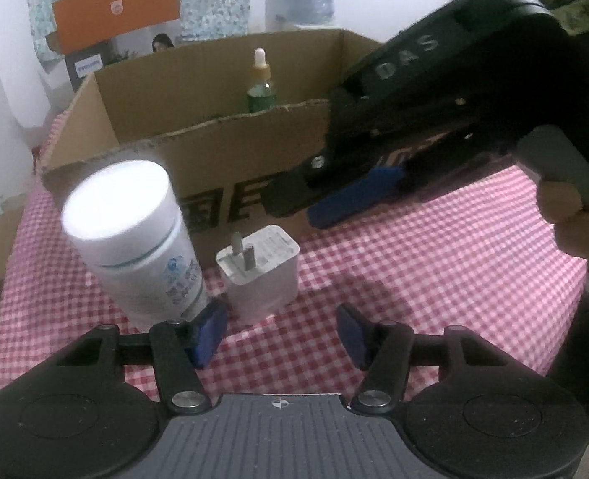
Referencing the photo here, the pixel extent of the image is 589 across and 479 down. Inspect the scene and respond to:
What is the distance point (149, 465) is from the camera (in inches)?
1.58

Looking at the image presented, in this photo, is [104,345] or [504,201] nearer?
[104,345]

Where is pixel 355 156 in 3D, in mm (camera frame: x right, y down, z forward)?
(21, -29, 107)

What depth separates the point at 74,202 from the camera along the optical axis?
11.1 centimetres

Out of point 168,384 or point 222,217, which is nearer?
point 168,384

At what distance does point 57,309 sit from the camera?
0.187m

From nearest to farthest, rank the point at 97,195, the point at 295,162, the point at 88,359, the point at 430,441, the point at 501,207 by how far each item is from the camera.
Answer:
the point at 430,441 → the point at 88,359 → the point at 97,195 → the point at 295,162 → the point at 501,207

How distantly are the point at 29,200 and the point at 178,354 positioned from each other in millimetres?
341

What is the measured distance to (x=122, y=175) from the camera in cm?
12.3

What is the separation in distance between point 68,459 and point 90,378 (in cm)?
2.8

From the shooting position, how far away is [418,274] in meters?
0.217

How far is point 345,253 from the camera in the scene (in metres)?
0.230

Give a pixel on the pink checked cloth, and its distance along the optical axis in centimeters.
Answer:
[428, 277], 21.4 centimeters

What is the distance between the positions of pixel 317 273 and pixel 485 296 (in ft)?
0.424

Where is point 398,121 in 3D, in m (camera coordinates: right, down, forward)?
(0.033, -0.036, 0.090)

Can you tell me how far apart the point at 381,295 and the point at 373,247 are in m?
0.043

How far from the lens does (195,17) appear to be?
4.323ft

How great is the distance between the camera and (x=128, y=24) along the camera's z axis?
0.757 m
